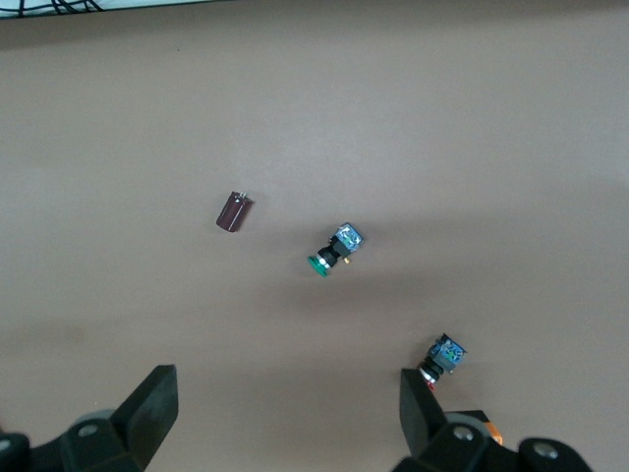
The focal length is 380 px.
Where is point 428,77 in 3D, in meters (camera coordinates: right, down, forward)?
(0.151, -0.216, 0.510)

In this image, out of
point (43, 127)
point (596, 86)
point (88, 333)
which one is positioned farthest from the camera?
point (88, 333)

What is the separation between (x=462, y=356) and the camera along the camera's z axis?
1.749 feet

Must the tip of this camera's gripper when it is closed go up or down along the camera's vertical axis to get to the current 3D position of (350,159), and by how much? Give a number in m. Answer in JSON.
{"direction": "up", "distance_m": 0.168}

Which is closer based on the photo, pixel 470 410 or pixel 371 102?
pixel 371 102

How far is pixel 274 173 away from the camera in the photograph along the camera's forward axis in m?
0.536

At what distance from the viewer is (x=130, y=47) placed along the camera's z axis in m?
0.521

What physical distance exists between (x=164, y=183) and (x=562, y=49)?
22.52 inches

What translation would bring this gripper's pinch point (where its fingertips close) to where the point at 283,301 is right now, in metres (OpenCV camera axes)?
(-0.038, 0.034, 0.396)

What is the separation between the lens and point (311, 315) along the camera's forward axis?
56.1cm

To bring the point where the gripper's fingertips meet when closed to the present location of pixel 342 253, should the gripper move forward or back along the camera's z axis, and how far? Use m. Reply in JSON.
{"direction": "forward", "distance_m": 0.356}

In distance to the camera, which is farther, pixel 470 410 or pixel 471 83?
pixel 470 410

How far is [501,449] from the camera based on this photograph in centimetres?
10.6

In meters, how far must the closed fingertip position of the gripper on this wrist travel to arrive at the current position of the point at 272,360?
0.431

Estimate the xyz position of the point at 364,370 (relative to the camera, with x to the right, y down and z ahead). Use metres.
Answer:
(0.071, 0.199, 0.569)

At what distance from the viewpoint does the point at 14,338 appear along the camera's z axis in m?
0.585

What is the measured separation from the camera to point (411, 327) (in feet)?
1.829

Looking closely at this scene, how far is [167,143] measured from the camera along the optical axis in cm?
53.6

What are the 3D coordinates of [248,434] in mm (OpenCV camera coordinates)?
(-108, 307, 590)

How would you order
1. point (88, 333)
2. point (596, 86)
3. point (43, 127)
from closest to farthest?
point (596, 86), point (43, 127), point (88, 333)

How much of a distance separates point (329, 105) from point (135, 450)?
0.479m

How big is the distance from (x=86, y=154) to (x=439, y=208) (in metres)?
0.510

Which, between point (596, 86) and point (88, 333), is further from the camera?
point (88, 333)

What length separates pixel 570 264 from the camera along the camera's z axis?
53.6 centimetres

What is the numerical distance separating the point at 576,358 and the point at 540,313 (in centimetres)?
9.0

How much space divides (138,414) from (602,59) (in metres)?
0.646

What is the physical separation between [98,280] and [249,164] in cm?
28.8
